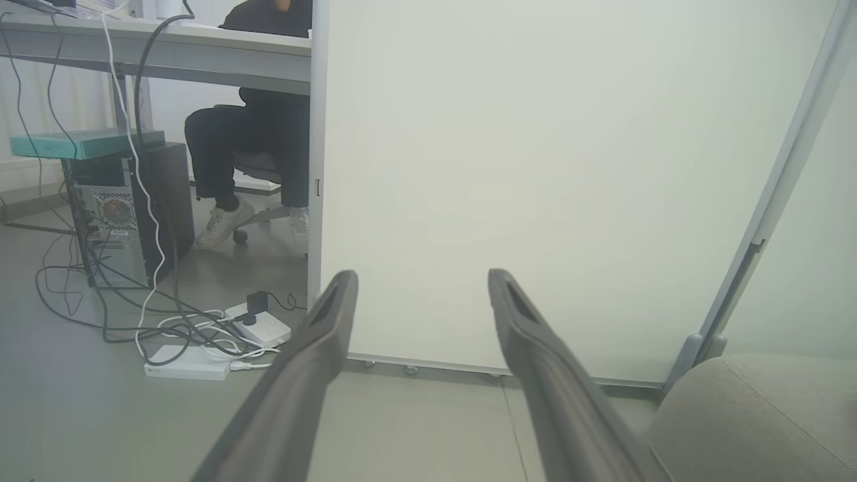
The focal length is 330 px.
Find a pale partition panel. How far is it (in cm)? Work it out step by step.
Pixel: (535, 167)
Edges: (325, 176), (761, 192)
Apparent size = sqrt((761 - 325)**2 + (192 - 176)**2) = 436 px
True size ~ 95.3 cm
Depth = focal length * true size / apparent size = 330 * 95.3 / 436 = 72.1 cm
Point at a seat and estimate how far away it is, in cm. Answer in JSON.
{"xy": [750, 414], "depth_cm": 45.8}
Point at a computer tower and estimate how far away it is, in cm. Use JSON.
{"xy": [120, 213], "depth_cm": 101.1}
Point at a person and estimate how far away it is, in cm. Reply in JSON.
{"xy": [254, 134], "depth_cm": 130.5}
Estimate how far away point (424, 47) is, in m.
0.588
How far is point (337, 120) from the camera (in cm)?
63.3
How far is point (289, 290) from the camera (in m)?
1.263
